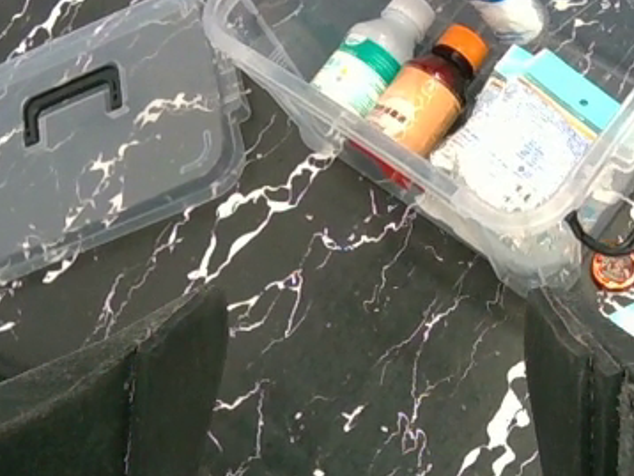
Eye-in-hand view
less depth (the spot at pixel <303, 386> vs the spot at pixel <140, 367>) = spot at pixel <140, 367>
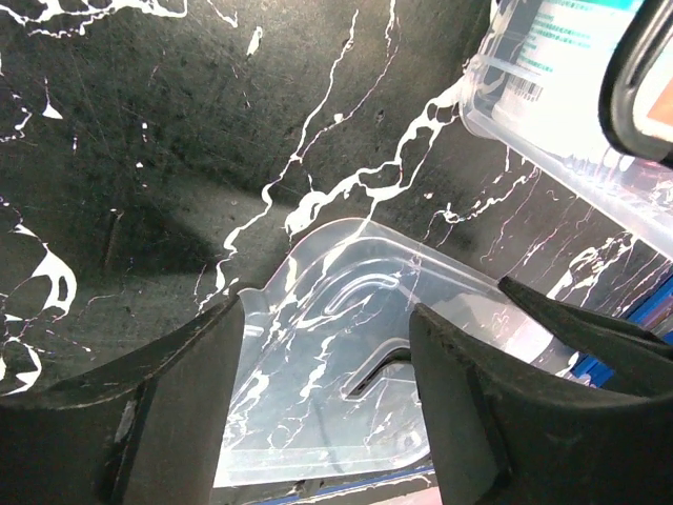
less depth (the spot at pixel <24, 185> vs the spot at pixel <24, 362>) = spot at pixel <24, 185>
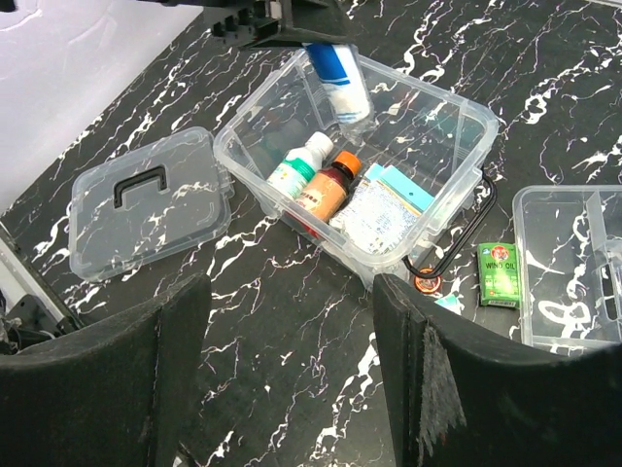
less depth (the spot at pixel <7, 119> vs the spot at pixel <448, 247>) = spot at pixel <448, 247>
